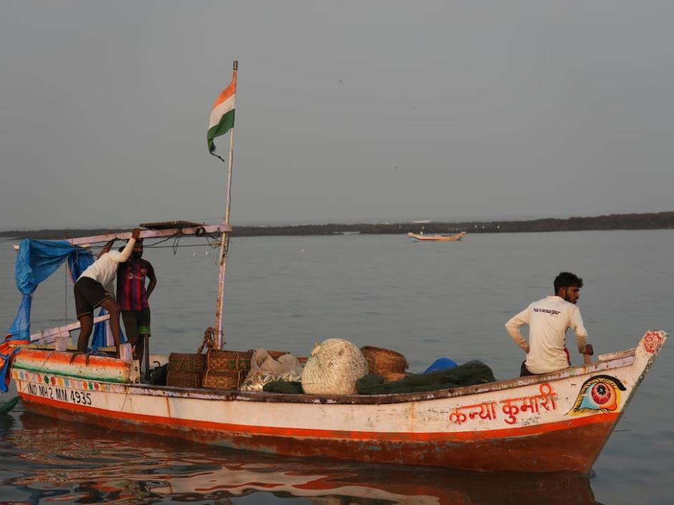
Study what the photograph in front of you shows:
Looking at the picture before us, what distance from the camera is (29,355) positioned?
10802 mm

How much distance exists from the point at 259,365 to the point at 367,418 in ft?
6.75

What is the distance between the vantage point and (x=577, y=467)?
304 inches

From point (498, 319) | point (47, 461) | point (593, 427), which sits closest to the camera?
point (593, 427)

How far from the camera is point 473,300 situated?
2372 centimetres

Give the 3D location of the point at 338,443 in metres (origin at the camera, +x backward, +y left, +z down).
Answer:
(-8.32, -0.01, 2.00)

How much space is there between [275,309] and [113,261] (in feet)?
41.9

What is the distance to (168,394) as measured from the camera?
30.3 feet

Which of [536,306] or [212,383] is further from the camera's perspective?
[212,383]

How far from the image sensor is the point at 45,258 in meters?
10.9

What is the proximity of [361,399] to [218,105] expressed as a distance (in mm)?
4891

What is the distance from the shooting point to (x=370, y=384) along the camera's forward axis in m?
8.42

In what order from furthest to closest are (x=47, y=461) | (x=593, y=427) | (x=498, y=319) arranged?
1. (x=498, y=319)
2. (x=47, y=461)
3. (x=593, y=427)

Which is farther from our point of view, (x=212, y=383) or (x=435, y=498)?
(x=212, y=383)

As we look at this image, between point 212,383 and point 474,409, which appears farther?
point 212,383

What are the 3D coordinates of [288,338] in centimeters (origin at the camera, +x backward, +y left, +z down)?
(-1746, 107, 189)

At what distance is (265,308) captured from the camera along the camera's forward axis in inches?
896

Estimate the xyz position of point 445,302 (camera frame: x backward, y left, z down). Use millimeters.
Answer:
(-23574, -3222, 1479)

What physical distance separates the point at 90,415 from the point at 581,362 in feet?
29.6

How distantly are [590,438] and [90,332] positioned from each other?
6.29m

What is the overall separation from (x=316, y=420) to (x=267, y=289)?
2022 centimetres

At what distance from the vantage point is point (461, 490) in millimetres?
7721

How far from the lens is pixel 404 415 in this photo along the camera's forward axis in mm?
7928
